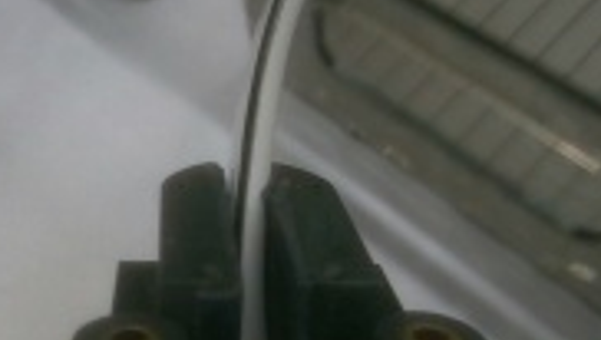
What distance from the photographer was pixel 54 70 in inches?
9.59

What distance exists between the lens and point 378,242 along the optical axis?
21.1cm

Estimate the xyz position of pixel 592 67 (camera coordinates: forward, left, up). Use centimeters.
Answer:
(23.2, -8.6, 3.1)

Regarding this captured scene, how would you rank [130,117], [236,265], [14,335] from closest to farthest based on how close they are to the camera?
[236,265] → [14,335] → [130,117]

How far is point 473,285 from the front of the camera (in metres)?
0.20

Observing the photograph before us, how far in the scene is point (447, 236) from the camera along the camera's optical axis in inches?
8.29

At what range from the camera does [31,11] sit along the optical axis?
0.26m

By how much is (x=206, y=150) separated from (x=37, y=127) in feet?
0.20

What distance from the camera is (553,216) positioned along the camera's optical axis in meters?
0.18

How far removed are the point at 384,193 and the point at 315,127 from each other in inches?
1.20

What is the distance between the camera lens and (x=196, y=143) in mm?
228

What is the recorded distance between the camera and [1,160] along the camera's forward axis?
0.747 ft

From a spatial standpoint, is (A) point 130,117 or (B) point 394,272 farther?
(A) point 130,117

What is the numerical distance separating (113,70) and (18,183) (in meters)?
0.05

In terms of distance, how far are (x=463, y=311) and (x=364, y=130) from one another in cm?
5.7

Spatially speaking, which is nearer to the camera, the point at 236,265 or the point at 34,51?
the point at 236,265

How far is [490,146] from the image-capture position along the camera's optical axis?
175mm

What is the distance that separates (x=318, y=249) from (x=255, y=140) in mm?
19

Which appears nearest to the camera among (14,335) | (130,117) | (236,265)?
(236,265)

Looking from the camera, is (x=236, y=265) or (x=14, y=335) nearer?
(x=236, y=265)

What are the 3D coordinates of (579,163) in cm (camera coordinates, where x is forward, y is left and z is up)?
(15.5, -5.5, 0.1)

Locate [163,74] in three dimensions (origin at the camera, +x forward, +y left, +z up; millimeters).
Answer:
(240, 47, 33)

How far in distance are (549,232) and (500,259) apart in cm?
2.5
